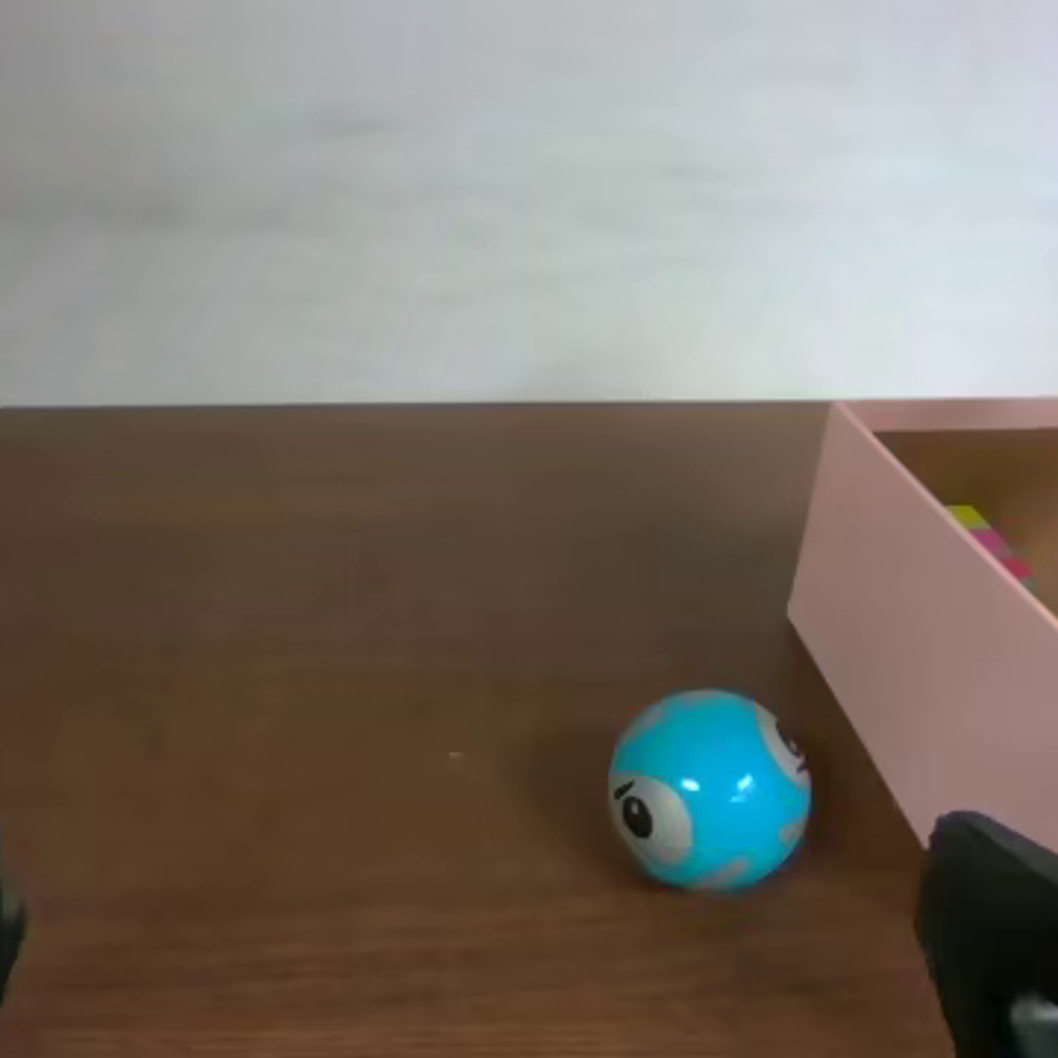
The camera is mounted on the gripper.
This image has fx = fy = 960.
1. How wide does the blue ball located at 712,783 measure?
Probably around 5.6 cm.
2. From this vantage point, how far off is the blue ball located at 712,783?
About 26.5 cm from the camera.
